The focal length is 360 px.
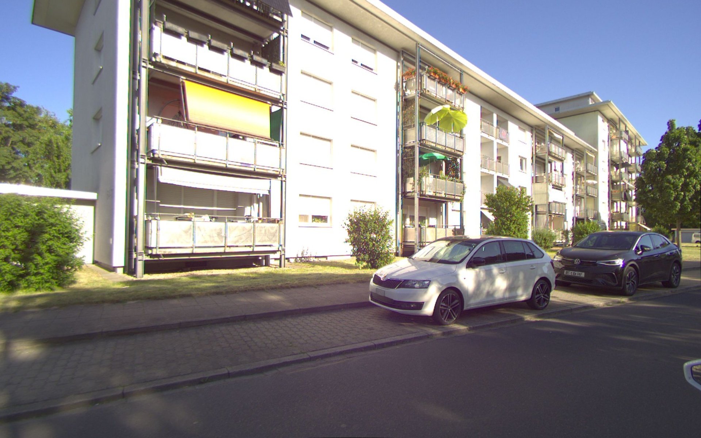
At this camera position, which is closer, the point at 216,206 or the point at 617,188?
the point at 216,206

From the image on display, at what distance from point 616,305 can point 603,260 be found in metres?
1.85

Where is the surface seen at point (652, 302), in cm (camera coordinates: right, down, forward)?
(677, 175, 812)

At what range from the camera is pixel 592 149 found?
47.9 m

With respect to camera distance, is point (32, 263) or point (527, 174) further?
point (527, 174)

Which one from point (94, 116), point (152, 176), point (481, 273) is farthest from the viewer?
point (94, 116)

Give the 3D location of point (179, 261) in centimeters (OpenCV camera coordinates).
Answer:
(-635, 141, 1311)

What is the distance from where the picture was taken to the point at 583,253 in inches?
374

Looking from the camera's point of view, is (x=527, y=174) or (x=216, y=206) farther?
(x=527, y=174)

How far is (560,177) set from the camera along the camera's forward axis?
37.5 m

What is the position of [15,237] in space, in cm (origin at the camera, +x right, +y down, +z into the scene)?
(-683, 31, 728)

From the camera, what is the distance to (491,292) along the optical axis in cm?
671

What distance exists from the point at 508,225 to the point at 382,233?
9.97m

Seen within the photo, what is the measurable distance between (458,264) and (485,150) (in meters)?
26.7

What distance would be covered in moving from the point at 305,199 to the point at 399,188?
6.49 meters

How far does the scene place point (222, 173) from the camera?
1351 cm

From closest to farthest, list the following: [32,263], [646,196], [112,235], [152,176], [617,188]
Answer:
[32,263] < [112,235] < [152,176] < [646,196] < [617,188]

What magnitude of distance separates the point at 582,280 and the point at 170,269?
1274cm

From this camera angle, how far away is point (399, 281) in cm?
610

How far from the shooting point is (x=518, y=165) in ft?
117

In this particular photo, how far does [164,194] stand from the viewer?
12.9 metres

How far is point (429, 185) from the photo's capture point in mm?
20559

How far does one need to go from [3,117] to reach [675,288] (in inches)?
1814
